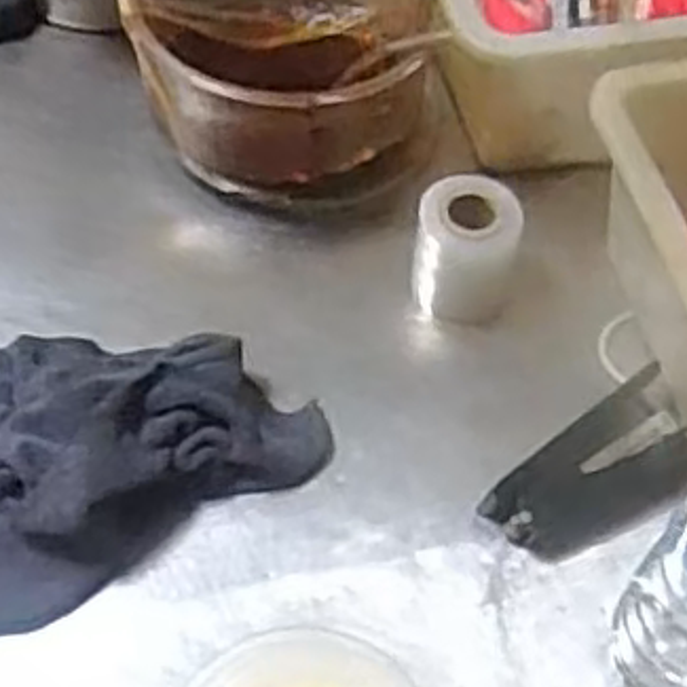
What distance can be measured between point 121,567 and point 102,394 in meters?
0.083

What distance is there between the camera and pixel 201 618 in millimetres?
597

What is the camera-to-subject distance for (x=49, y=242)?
2.375 ft

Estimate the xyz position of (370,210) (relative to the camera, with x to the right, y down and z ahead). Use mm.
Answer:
(17, -79, 751)

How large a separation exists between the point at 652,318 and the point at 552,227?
8.5cm

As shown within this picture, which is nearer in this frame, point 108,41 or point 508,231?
point 508,231

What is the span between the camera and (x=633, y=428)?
631 mm

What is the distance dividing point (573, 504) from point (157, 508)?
203 millimetres

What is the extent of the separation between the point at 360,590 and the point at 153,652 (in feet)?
0.333

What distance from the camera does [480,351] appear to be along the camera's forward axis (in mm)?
687

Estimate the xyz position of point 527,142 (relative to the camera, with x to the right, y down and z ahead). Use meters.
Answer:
(0.108, -0.118, 0.737)

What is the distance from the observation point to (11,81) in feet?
2.658

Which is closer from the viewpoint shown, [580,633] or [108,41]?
[580,633]

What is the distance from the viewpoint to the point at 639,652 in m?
0.581

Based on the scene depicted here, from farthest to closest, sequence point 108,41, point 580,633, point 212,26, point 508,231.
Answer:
point 108,41
point 212,26
point 508,231
point 580,633

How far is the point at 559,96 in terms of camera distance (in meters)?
0.698

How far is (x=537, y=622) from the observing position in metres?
0.598

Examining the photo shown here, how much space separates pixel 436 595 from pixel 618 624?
3.50 inches

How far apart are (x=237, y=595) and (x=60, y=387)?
0.129 m

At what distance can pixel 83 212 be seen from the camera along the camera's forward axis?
0.740 metres

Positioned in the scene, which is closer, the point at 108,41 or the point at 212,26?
the point at 212,26

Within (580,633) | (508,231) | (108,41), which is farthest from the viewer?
(108,41)

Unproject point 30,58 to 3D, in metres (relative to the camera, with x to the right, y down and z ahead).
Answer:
(-0.195, -0.179, 0.816)
